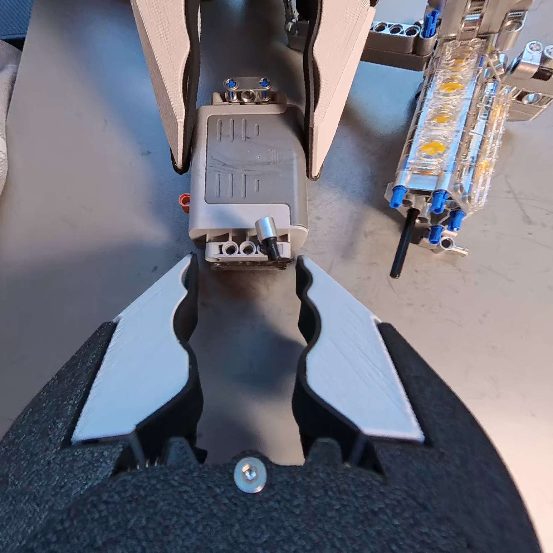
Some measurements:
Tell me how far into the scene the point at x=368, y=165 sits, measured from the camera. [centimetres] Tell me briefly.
About 17.7 cm.
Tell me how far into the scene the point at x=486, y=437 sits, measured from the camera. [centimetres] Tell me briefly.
About 6.5 cm.
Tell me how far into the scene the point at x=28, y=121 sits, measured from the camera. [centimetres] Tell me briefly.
About 16.9 cm.
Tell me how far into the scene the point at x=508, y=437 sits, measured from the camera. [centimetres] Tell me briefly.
About 14.6 cm.
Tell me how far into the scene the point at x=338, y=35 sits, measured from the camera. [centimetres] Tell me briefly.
About 12.1 cm.
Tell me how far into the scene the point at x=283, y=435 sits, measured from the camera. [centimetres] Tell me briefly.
About 13.8 cm.
